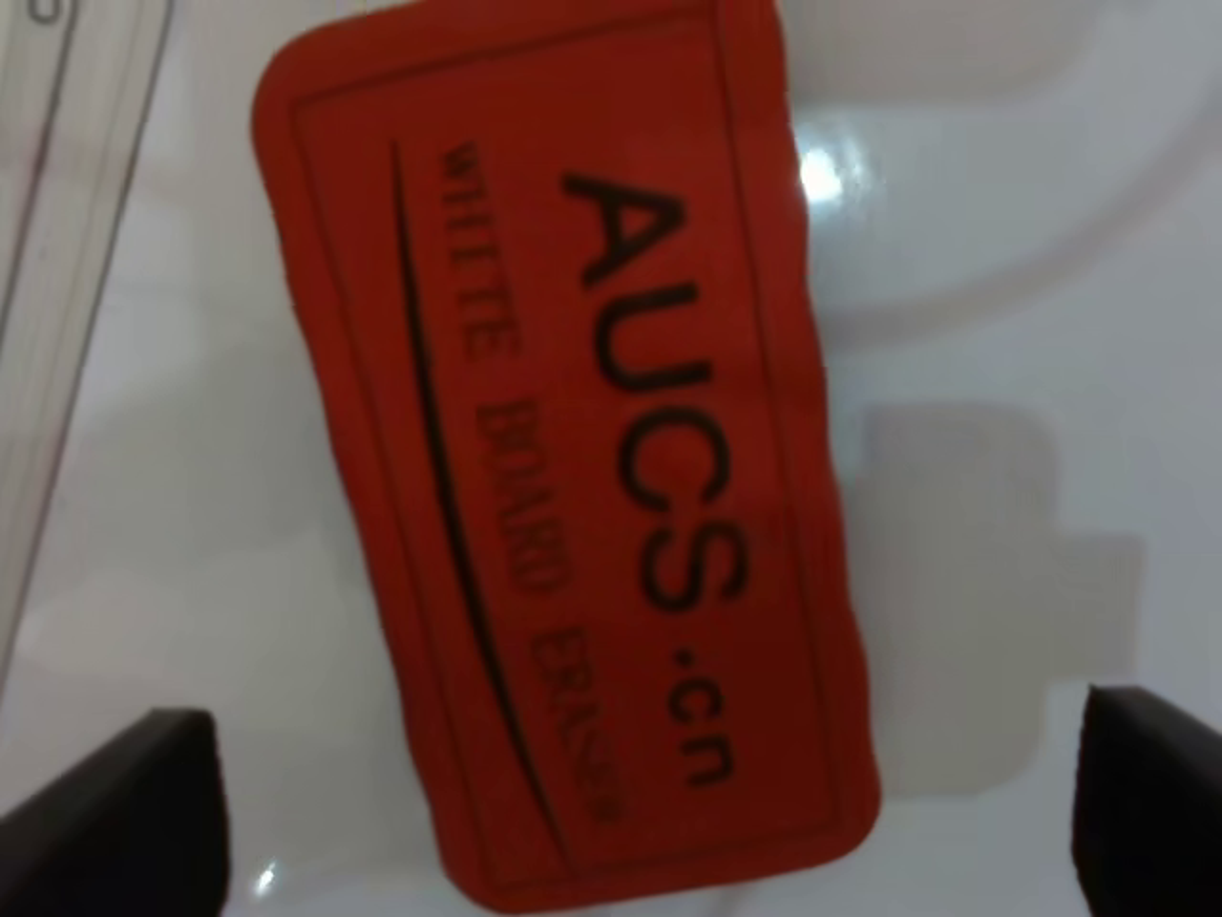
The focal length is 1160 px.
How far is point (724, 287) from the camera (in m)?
0.123
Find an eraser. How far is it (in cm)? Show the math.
Location: (571, 440)
Opposite edges: (341, 475), (826, 409)
Span in pixels = sqrt((826 - 341)^2 + (475 - 409)^2) = 489 px
Actual span ≈ 5.4 cm
Depth = focal length * actual span / span in pixels = 1160 * 5.4 / 489 = 12.8 cm
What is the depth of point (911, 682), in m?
0.167
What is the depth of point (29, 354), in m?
0.153
